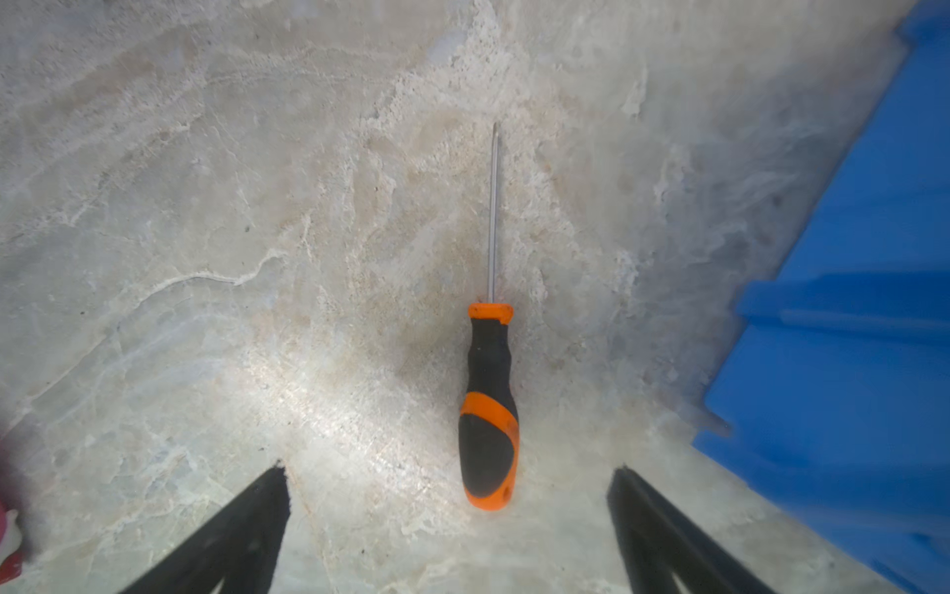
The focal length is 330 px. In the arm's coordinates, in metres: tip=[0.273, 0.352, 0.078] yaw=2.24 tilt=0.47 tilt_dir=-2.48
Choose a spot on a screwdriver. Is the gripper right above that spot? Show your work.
Screwdriver: at (490, 440)
Where the gripper would land: (457, 424)
Offset right in the picture ≈ 0.014 m
Offset up in the picture ≈ -0.003 m
Picture right, in the arm's axes = (cos(yaw), sin(yaw)) = (cos(2.24), sin(2.24)) = (-0.620, 0.784)
Picture up, in the arm's axes = (-sin(yaw), cos(yaw)) = (-0.784, -0.620)
Move = offset right × picture right + offset up × picture up = 0.014 × (-0.620, 0.784) + (-0.003) × (-0.784, -0.620) = (-0.006, 0.013) m
Goal = tip + move = (0.273, 0.352) + (-0.006, 0.013) = (0.267, 0.365) m
Length of the move = √((-0.006)² + 0.013²) = 0.014 m
Lined up (within 0.02 m)? 0.014 < 0.02, so yes
